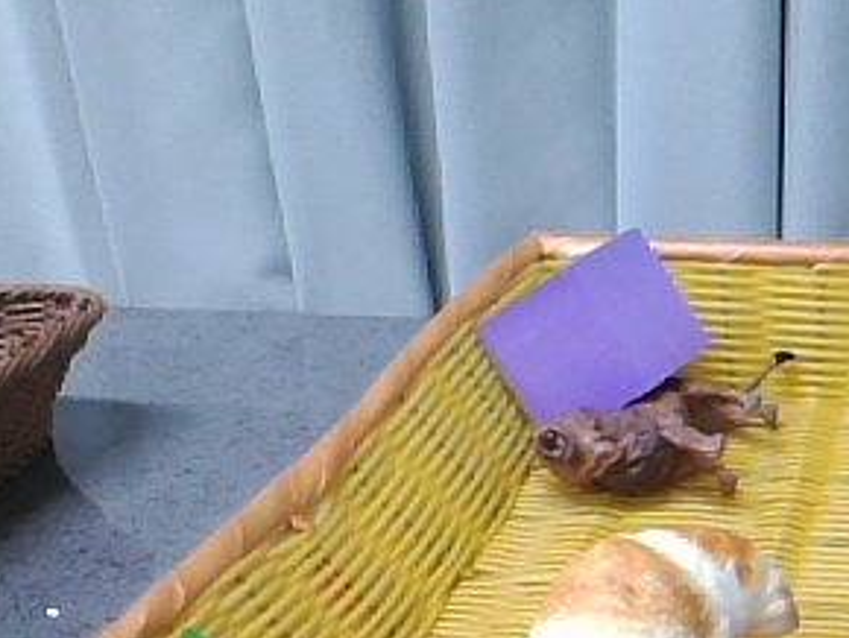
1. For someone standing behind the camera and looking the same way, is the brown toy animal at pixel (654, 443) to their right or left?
right
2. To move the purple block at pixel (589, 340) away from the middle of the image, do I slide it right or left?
right
